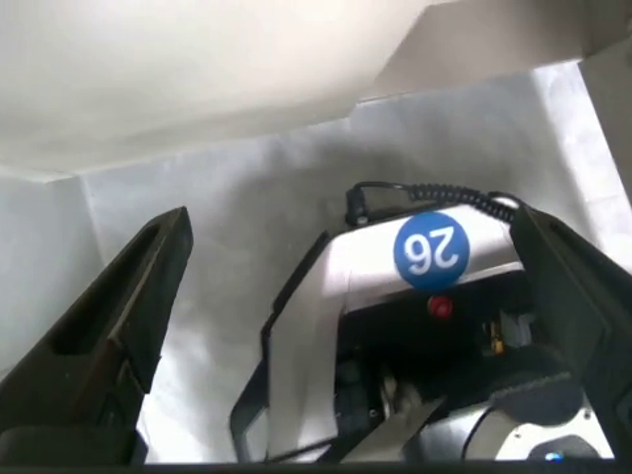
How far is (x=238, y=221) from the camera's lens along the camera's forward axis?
2.427 feet

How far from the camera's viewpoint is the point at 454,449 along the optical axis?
0.337 m

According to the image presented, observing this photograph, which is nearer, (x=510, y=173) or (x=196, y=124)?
(x=196, y=124)

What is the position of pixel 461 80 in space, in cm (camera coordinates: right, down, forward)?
(22.0, -23.6, 64.9)

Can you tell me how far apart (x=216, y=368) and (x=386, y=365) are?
1.136 ft

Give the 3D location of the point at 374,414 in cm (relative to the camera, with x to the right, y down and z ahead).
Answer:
(7.5, 22.7, 54.6)

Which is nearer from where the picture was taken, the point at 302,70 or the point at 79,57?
the point at 79,57

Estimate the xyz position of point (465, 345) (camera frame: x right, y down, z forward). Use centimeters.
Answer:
(19.5, 14.1, 55.5)

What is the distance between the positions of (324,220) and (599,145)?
53.3 centimetres

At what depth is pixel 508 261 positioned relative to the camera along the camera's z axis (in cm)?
54.7

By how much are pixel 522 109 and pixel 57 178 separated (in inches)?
30.22

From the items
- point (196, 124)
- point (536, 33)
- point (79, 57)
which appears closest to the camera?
point (79, 57)

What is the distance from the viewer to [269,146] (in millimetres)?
733

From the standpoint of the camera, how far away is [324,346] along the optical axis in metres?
0.520

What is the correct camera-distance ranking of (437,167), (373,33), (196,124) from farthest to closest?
(437,167) → (196,124) → (373,33)

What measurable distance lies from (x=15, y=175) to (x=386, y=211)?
46.7cm

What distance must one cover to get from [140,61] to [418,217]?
1.177 feet

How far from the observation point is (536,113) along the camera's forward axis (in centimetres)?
76.7

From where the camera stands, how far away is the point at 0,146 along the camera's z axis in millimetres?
407

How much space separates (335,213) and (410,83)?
0.243 metres

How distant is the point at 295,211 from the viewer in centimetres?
74.6

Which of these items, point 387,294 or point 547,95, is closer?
point 387,294

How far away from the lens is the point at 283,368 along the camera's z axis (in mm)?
526
